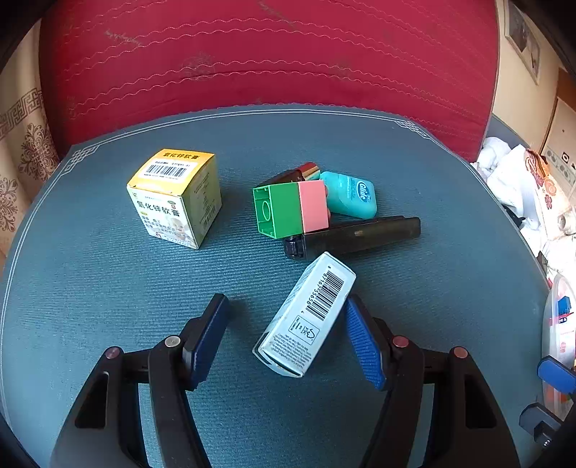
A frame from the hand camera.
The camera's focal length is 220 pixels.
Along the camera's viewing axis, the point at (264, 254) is 14.9 cm out.
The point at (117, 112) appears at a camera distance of 29.6 cm.
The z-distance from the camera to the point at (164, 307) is 11.8 cm.
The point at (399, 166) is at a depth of 24.9 cm.
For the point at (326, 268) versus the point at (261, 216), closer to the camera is the point at (326, 268).
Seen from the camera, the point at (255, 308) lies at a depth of 12.5 cm.
